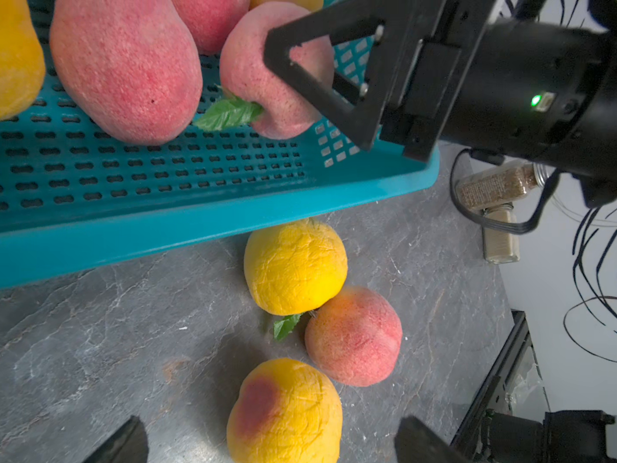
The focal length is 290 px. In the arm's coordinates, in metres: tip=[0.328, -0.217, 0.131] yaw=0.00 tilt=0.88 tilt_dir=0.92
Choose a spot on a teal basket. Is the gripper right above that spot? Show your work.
Teal basket: at (19, 200)
Spot straight below the gripper: (161, 376)
Gap right in the image: about -0.084 m
Gap up in the image: about 0.094 m
Image right, in the arm's axes = (cos(yaw), sin(yaw)) = (cos(0.00), sin(0.00)) = (1.000, 0.000)
Image up, in the arm's axes = (-sin(yaw), cos(yaw)) = (0.000, 1.000)
Move = gap right * image right + gap up * image up = -0.084 * (1.000, 0.000) + 0.094 * (0.000, 1.000) = (-0.084, 0.094) m
New position = tip + move = (0.328, -0.217) + (-0.084, 0.094) = (0.244, -0.123) m
Length of the move = sqrt((-0.084)^2 + 0.094^2) = 0.126 m
Lined up (within 0.02 m)? 0.126 >= 0.02, so no
